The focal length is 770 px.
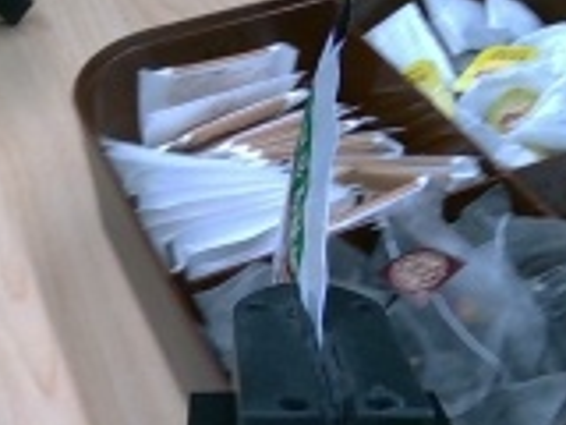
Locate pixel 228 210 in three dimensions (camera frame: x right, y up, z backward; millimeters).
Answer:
(-18, 0, -256)

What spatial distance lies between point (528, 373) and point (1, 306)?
0.195 metres

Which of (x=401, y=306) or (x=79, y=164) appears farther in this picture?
(x=79, y=164)

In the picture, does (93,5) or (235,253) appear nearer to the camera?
(235,253)

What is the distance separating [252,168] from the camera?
0.272 meters

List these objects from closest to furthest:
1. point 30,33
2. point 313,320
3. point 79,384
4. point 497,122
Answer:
point 313,320 → point 79,384 → point 497,122 → point 30,33

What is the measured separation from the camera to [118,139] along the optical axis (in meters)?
0.314

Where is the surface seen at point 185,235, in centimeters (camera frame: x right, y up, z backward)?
(-3.2, -0.8, -24.8)

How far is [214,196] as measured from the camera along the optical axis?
261 millimetres

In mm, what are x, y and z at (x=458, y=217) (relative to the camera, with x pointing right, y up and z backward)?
(59, -2, -266)

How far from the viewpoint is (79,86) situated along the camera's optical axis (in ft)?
0.941

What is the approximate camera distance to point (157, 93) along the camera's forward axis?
320mm

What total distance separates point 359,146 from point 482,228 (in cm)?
6.4

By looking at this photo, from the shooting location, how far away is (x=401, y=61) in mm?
345

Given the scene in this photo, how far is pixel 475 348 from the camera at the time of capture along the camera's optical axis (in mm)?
208

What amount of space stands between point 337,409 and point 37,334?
0.740 ft

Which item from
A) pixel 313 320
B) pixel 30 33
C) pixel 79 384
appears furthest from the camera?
pixel 30 33

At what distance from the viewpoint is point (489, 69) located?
0.337 metres

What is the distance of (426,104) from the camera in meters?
0.304

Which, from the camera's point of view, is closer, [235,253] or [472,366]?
[472,366]

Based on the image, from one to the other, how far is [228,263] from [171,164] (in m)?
0.049

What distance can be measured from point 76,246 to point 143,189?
0.219 feet

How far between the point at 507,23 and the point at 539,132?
0.293ft
